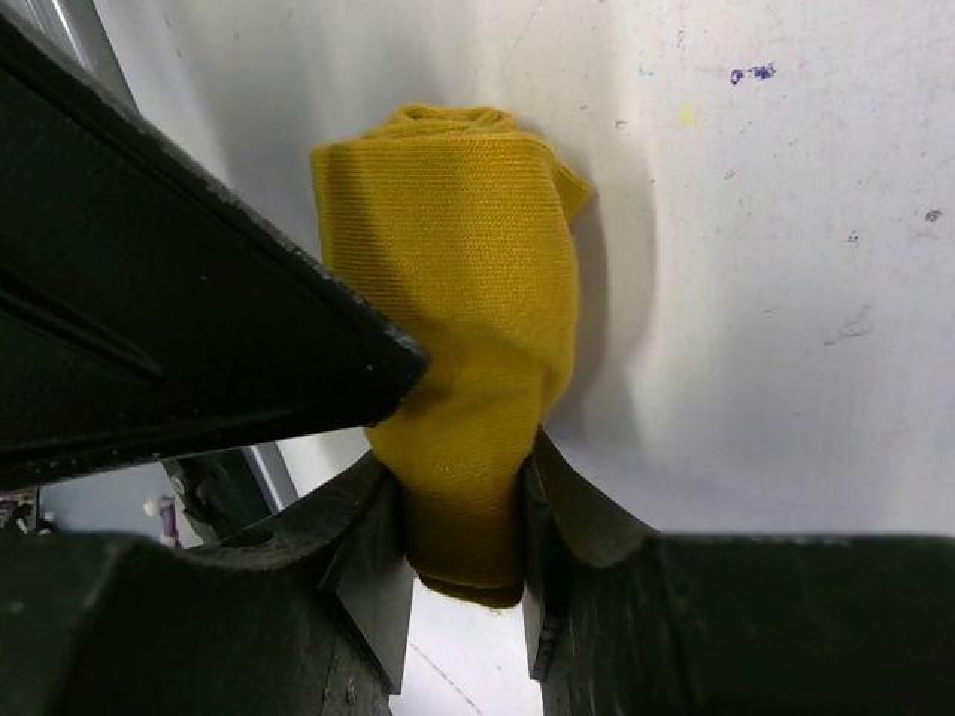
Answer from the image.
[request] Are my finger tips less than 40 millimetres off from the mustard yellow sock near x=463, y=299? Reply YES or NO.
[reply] NO
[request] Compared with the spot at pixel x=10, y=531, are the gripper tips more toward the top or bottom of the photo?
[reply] top
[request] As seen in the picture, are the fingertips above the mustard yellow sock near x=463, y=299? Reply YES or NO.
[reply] NO
